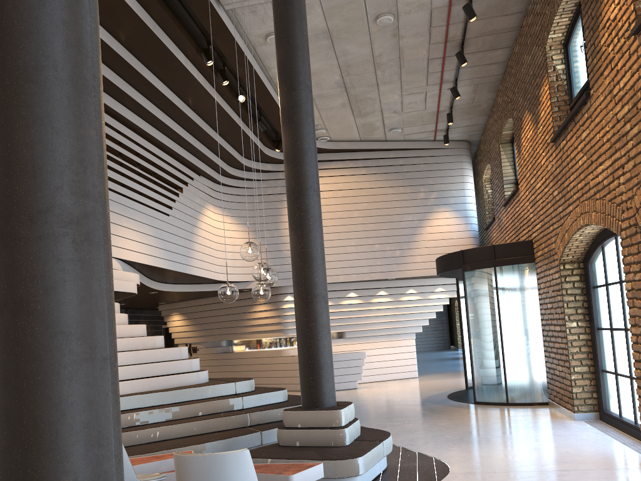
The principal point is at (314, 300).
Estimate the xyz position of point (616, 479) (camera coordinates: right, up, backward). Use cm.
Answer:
(269, -159, -490)

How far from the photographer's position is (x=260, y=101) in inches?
413

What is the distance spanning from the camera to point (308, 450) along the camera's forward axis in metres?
5.42

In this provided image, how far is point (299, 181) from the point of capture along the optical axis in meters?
5.91

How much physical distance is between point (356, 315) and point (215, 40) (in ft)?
27.2

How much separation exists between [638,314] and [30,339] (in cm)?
561

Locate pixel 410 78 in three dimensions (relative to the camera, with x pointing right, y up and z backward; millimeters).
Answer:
(1822, 4194, -10449)

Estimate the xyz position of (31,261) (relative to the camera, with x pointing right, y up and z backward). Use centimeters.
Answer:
(-77, 11, -150)

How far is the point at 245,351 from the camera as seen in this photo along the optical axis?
1589cm

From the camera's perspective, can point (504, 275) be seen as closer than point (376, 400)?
Yes

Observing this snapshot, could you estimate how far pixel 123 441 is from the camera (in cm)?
619

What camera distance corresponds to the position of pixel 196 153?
11.6 m

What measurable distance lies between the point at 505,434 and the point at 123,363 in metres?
5.01

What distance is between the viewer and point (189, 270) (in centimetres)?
1137

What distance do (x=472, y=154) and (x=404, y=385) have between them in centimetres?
683

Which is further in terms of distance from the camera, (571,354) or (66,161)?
(571,354)

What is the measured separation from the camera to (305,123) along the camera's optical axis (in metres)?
5.96

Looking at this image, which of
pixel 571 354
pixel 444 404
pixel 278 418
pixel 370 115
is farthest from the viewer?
pixel 370 115

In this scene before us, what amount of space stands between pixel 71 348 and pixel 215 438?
5099 millimetres

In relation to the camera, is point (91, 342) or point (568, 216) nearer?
point (91, 342)

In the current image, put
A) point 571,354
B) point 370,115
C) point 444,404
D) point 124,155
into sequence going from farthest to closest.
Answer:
point 370,115 > point 444,404 > point 124,155 > point 571,354

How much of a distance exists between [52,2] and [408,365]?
14.7 m

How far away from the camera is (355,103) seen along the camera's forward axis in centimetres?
1140
